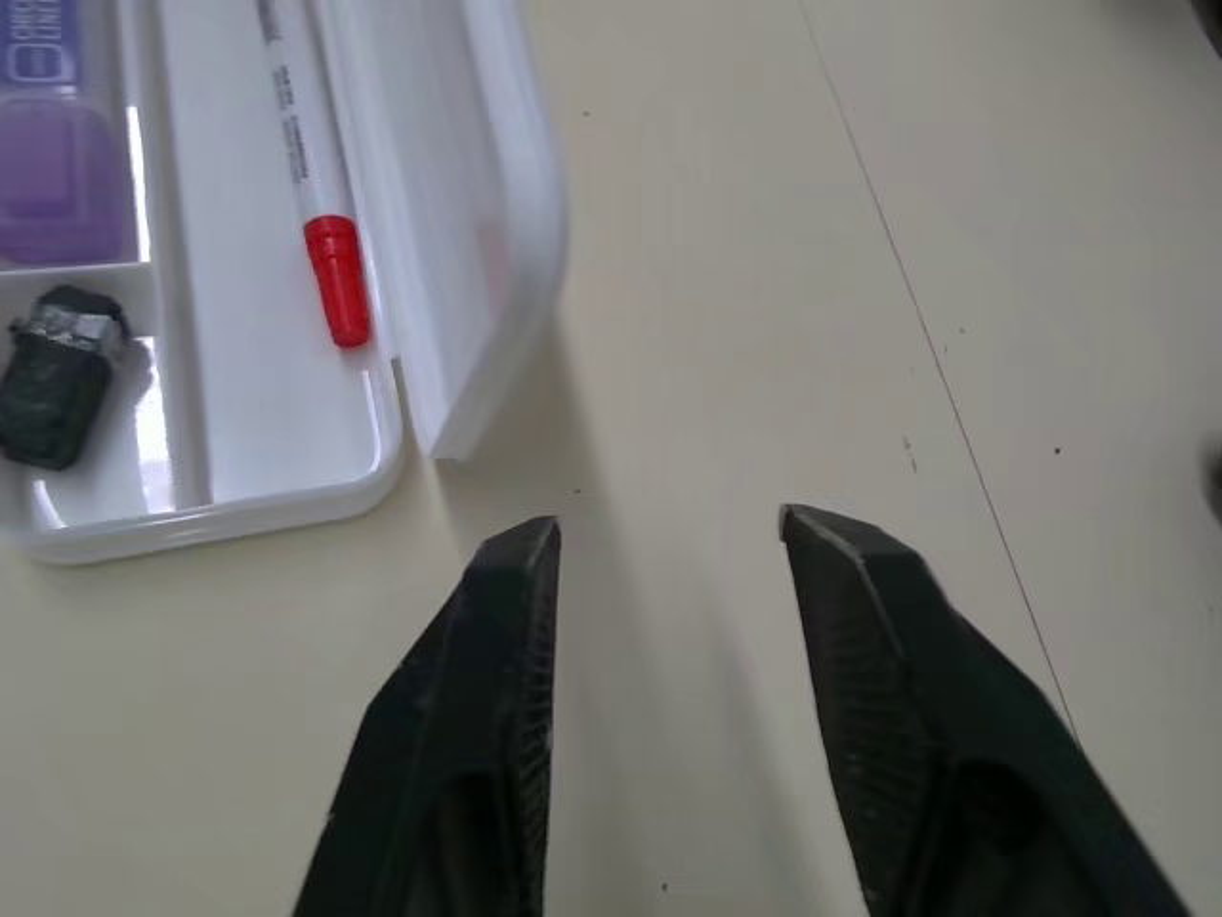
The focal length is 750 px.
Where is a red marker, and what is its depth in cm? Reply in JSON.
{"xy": [312, 138], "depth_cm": 20.5}
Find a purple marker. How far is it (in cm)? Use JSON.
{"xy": [65, 180], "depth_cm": 17.0}
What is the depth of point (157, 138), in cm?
19.6
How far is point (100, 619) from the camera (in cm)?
16.2
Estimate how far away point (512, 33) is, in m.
0.10
